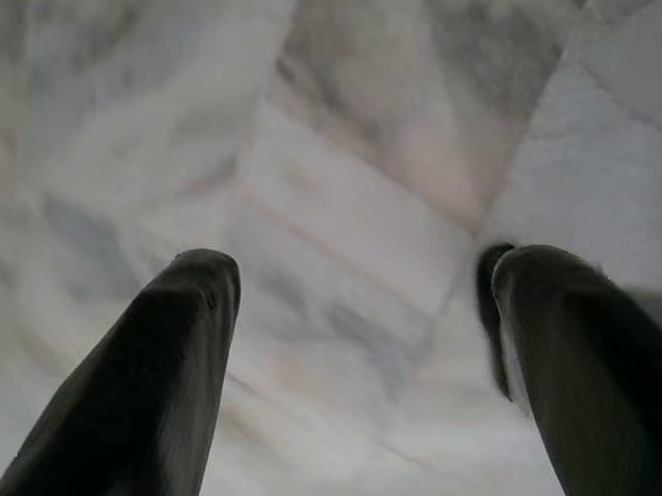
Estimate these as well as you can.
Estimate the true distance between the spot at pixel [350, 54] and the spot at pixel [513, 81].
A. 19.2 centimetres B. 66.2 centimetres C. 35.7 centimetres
A
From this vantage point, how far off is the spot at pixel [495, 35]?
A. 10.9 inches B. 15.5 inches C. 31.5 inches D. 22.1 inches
D
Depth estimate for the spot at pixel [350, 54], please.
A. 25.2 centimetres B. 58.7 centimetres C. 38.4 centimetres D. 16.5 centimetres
B
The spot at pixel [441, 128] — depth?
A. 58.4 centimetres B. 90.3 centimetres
A
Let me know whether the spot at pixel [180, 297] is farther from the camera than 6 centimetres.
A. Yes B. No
A
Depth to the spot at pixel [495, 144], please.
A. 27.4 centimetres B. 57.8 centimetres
B
